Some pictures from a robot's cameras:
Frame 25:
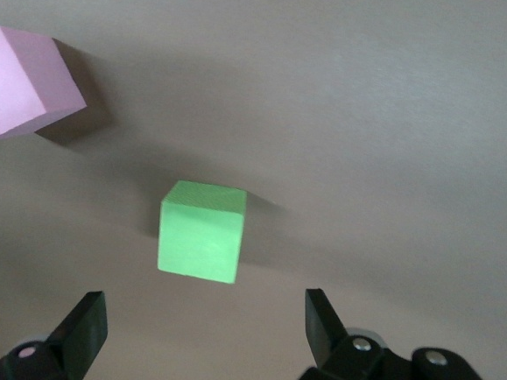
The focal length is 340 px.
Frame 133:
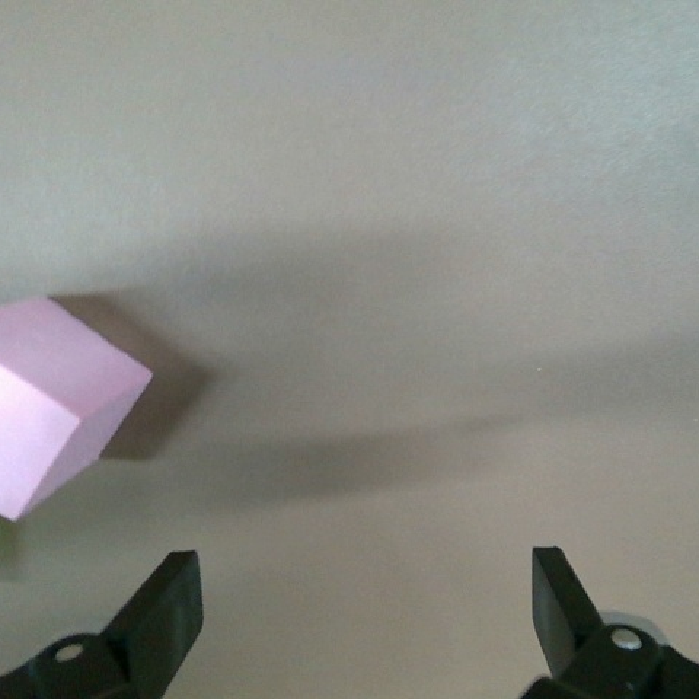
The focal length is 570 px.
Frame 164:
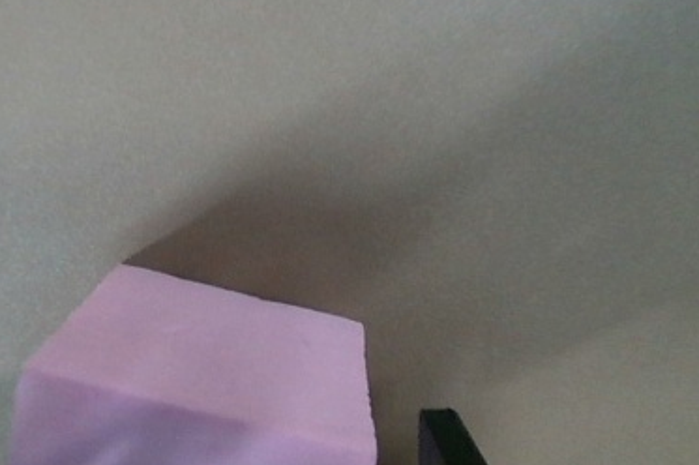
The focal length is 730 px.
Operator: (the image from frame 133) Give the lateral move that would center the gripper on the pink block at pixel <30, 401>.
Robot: 134 mm to the left
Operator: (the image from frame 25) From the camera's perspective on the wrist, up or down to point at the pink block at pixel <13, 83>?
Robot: up
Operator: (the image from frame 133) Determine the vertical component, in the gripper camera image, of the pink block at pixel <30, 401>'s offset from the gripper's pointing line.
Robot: 34 mm up
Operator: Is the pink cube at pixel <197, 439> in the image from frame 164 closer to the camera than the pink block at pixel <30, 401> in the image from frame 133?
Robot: yes
